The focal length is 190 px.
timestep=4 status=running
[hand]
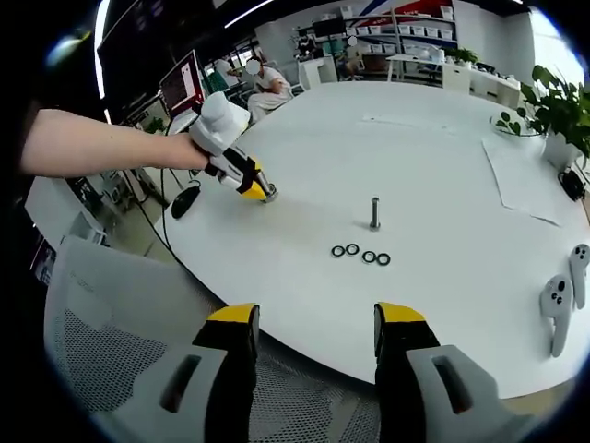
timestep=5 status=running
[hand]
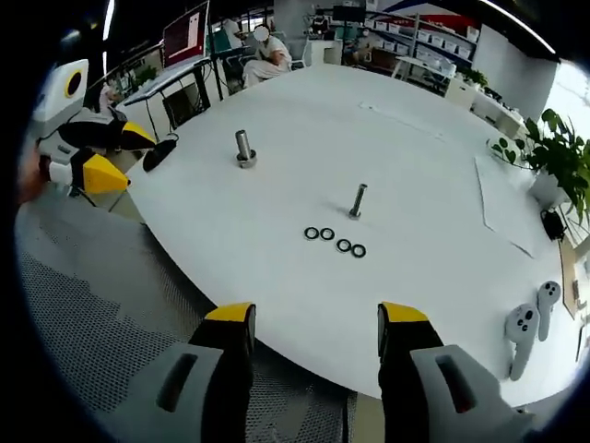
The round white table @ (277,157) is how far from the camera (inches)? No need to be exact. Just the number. 13
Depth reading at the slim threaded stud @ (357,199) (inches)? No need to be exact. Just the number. 9
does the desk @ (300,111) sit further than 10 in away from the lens Yep.
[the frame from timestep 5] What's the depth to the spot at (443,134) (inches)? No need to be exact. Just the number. 17
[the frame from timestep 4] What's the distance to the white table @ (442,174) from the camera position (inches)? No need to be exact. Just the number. 12
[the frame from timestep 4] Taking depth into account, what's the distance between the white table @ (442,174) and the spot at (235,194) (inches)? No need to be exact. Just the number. 18
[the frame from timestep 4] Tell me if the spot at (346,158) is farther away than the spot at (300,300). Yep.
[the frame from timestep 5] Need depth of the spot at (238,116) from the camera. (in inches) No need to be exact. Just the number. 18
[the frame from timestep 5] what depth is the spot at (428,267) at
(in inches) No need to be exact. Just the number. 9
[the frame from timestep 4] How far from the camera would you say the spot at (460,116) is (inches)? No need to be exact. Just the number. 17
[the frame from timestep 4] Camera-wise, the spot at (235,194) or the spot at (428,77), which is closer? spot at (235,194)
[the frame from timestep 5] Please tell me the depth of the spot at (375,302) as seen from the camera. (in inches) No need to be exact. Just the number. 8
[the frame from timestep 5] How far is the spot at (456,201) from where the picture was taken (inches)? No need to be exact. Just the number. 11
